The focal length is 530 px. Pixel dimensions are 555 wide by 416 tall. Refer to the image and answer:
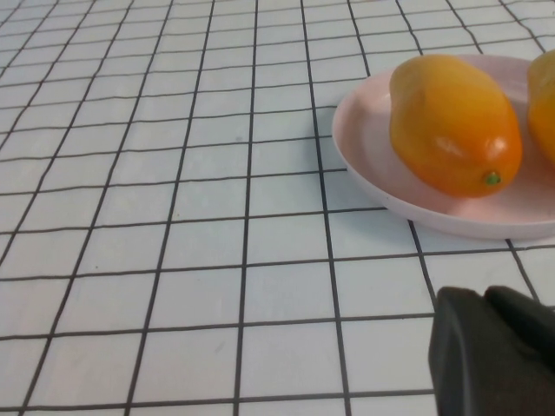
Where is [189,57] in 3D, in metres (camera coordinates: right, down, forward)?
(-0.083, -0.142, 0.502)

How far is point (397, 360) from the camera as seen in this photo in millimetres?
243

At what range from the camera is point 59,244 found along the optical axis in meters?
0.32

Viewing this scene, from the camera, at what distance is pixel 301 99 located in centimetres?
42.6

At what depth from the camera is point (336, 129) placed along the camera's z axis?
35.4 cm

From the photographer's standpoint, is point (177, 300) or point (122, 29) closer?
point (177, 300)

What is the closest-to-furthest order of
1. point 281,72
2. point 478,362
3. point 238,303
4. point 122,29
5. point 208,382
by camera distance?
point 478,362 → point 208,382 → point 238,303 → point 281,72 → point 122,29

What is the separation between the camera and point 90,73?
495 millimetres

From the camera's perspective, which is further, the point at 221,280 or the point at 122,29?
the point at 122,29

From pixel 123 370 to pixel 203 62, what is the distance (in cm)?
32.2

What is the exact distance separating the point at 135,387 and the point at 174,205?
0.424ft

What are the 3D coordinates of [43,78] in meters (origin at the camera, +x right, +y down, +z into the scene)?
(-0.217, -0.120, 0.495)

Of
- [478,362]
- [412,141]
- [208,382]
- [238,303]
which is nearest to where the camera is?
[478,362]

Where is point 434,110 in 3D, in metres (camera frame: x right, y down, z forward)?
(0.087, -0.054, 0.294)

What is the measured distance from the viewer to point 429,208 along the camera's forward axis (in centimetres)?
31.4

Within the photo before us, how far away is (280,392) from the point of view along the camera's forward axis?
23.6 centimetres

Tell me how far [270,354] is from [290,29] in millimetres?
373

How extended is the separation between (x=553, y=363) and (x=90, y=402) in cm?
21.2

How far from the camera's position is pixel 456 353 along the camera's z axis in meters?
0.08

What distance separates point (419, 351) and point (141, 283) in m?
0.15

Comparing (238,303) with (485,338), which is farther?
(238,303)

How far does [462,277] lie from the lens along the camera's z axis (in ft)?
0.91

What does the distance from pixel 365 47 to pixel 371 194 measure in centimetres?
21.9
